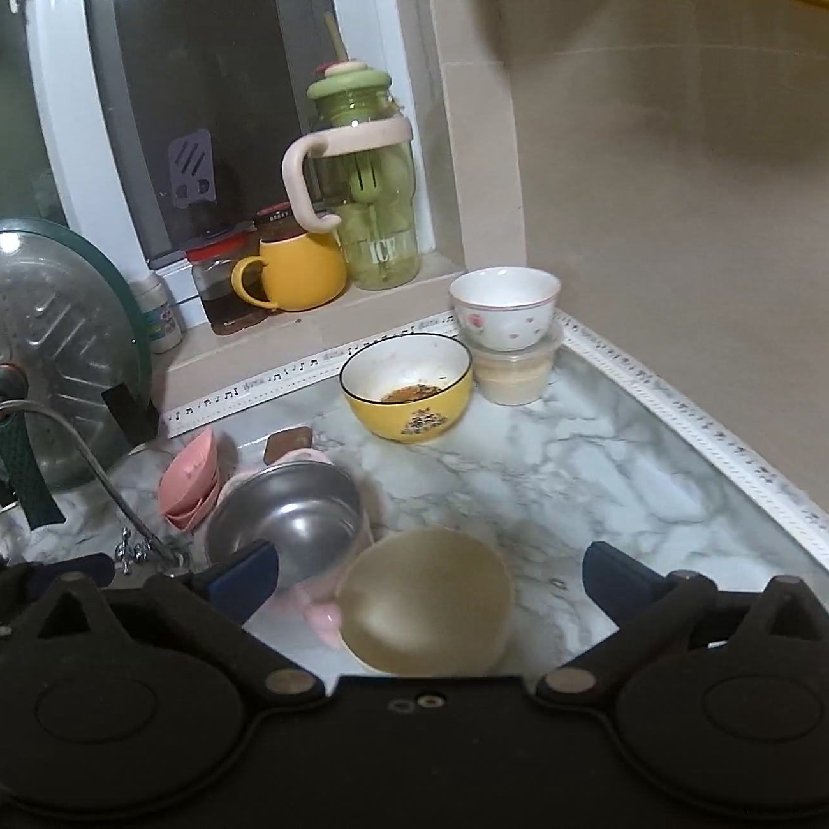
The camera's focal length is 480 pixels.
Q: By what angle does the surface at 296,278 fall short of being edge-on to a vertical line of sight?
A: ~1 degree
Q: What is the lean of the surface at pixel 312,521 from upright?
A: ~32 degrees
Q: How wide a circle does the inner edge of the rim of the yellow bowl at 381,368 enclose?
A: ~12 cm
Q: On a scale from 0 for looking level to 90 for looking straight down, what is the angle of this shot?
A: ~37 degrees
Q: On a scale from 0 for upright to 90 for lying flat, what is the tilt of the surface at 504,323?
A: ~13 degrees
